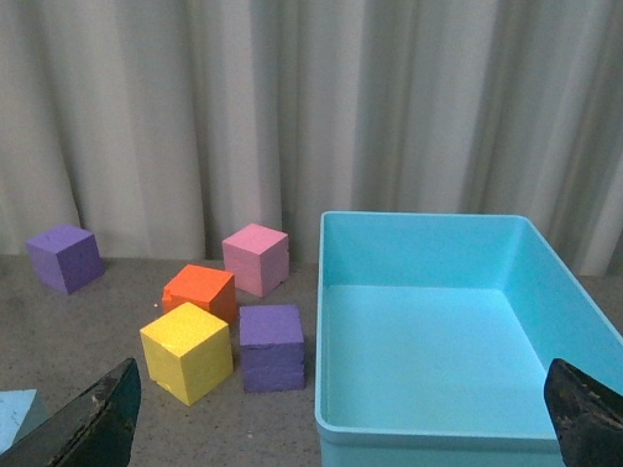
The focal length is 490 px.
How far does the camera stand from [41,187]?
644mm

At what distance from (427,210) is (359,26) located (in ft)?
0.853

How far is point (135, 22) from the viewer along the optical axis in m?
0.556

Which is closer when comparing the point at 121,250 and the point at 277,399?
the point at 277,399

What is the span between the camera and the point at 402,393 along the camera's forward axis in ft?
1.528

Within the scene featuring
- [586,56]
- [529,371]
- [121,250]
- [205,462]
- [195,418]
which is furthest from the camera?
[121,250]

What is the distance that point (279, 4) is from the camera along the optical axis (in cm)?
58.6

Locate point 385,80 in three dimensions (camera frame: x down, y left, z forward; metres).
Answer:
(-0.192, -0.092, 0.635)

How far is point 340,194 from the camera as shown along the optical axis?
67.4 cm

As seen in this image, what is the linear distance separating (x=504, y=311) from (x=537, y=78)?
0.959ft

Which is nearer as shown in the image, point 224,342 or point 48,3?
point 224,342

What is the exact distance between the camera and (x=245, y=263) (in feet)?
1.993

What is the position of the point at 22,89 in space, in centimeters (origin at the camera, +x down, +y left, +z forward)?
(-17.3, 34.6, 58.3)

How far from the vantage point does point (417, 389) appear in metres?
0.471

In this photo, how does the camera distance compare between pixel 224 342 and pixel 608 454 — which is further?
pixel 224 342

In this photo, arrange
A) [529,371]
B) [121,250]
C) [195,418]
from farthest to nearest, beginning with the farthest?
[121,250] > [529,371] > [195,418]

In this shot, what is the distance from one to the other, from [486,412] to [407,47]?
43.7 centimetres

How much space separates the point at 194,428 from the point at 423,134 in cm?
46.3

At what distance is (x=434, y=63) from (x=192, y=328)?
1.422ft

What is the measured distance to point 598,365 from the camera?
16.06 inches

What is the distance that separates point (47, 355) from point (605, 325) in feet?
1.761

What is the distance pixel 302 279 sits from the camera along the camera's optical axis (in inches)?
25.77

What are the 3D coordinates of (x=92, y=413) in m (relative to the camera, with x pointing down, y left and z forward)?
(0.029, 0.036, 0.077)
